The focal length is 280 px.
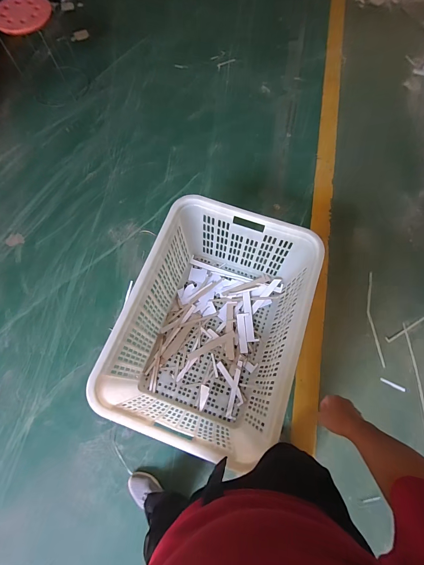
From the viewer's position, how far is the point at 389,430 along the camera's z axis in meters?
1.203

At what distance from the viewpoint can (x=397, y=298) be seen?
143.2cm

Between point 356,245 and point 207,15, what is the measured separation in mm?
1879

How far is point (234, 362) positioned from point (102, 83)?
2.061 meters

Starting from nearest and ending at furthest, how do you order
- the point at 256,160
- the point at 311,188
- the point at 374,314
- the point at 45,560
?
1. the point at 45,560
2. the point at 374,314
3. the point at 311,188
4. the point at 256,160

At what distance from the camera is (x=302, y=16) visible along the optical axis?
78.91 inches

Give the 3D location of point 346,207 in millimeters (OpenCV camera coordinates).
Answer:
(775, -431, 1639)

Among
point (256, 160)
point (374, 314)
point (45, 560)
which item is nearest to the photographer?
point (45, 560)

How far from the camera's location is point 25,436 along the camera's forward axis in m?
1.203

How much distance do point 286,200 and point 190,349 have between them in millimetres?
985

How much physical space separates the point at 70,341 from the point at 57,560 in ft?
2.688

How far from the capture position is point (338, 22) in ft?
6.853

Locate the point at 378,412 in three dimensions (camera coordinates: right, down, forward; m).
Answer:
(0.735, 0.571, 1.250)

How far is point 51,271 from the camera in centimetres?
148.9

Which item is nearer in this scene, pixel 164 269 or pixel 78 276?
pixel 164 269

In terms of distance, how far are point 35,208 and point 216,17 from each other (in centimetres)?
177.2

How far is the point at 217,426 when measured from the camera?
3.786ft

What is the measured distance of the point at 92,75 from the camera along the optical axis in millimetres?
1964

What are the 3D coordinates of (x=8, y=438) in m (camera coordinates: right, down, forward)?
(-0.868, 0.666, 1.214)

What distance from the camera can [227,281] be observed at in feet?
4.743

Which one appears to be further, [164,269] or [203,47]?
[203,47]

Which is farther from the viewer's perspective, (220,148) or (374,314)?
(220,148)

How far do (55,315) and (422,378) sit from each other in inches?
69.34
